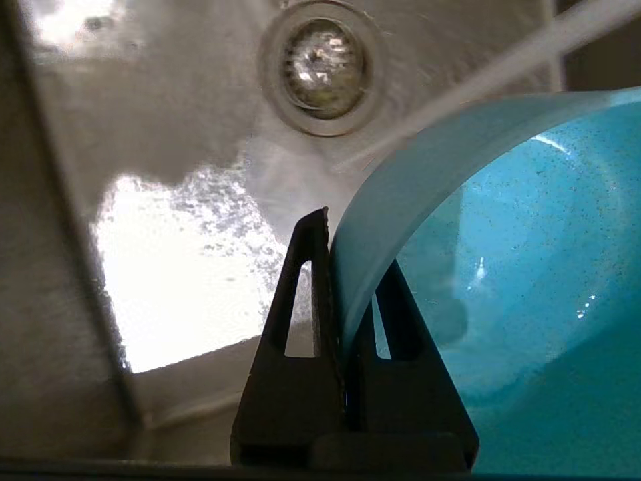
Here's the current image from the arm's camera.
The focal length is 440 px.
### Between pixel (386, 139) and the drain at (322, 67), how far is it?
My estimate is 8.6 centimetres.

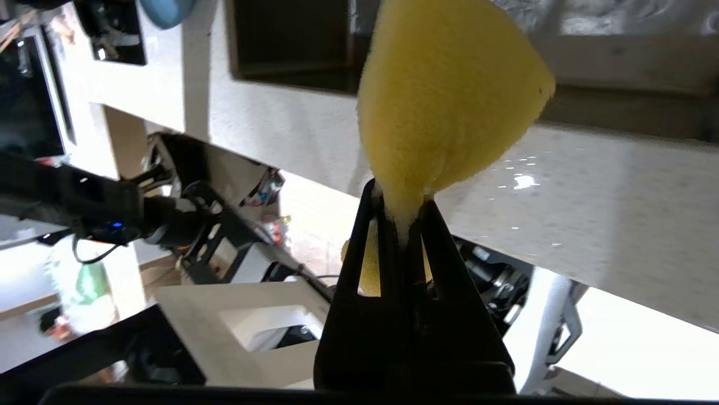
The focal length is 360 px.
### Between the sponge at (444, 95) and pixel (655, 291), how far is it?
My estimate is 21.9 centimetres.

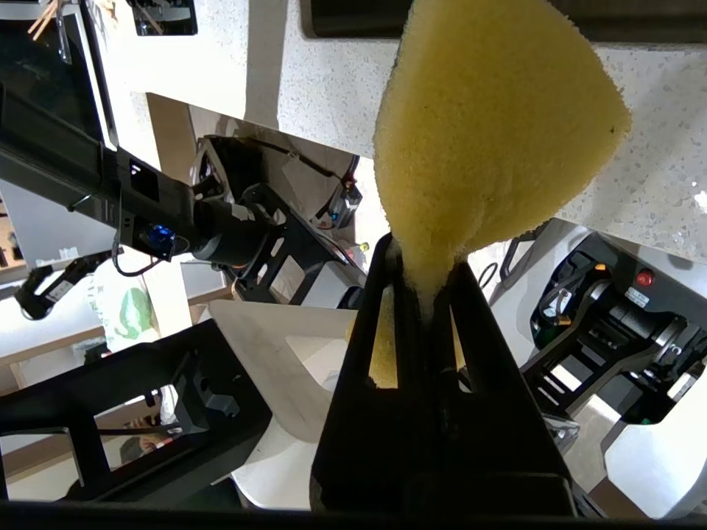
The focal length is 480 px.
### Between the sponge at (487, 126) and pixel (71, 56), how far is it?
My estimate is 132.8 centimetres.

